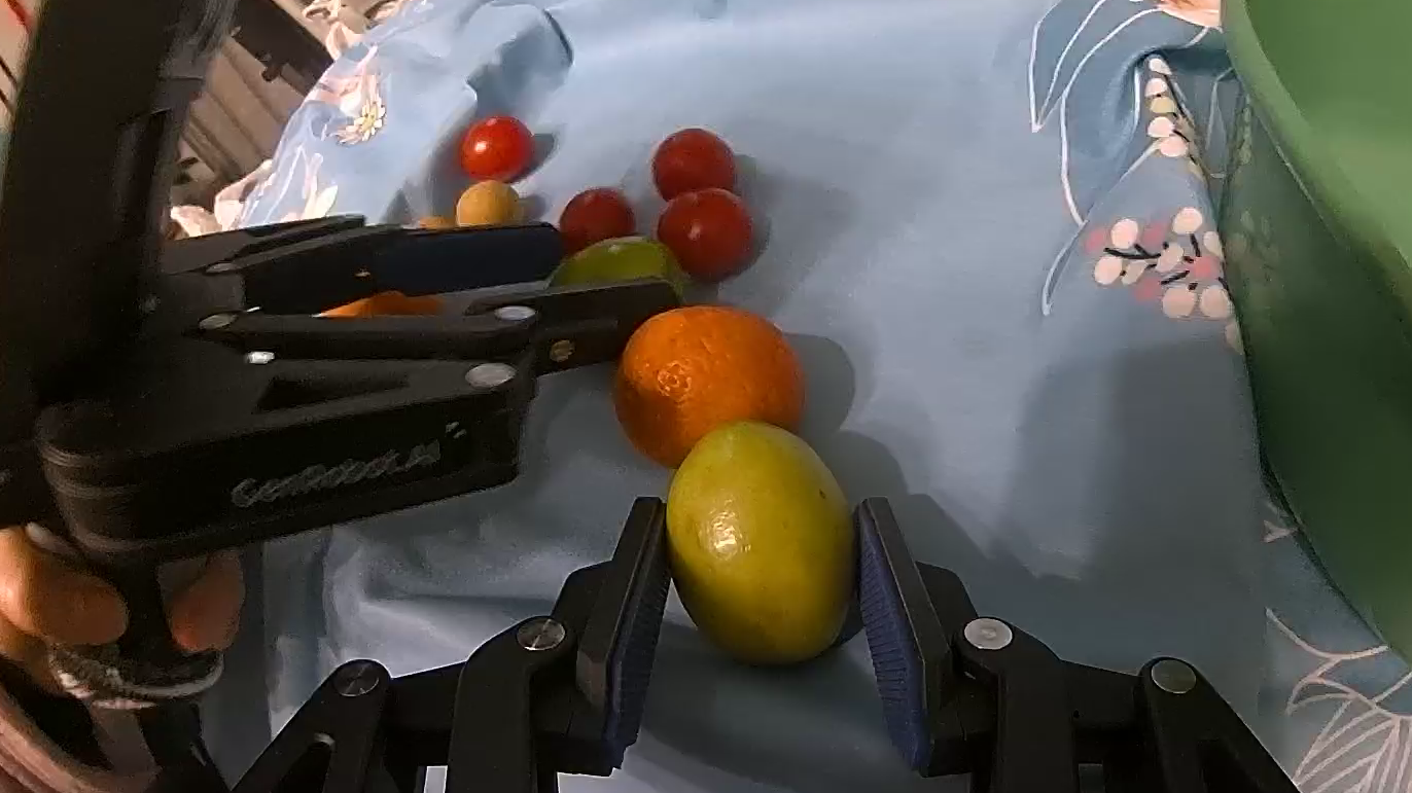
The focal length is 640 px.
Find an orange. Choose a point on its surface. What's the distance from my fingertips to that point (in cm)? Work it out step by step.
Where the fingertips would meet: pixel (767, 527), depth ≈ 12.9 cm
Orange: pixel (709, 383), depth ≈ 12.7 cm
Ahead = object depth - fingertip depth = 12.7 - 12.9 = -0.2 cm
Right of the fingertips ≈ -1.2 cm
Down from the fingertips ≈ -3.0 cm
Distance = √(ahead² + right² + down²) = √((-0.2)² + (-1.2)² + (-3.0)²) = 3.2 cm
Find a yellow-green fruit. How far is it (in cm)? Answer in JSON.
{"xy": [761, 542], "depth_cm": 9.7}
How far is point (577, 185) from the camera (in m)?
0.237
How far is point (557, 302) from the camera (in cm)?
12.9
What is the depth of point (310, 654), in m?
0.132
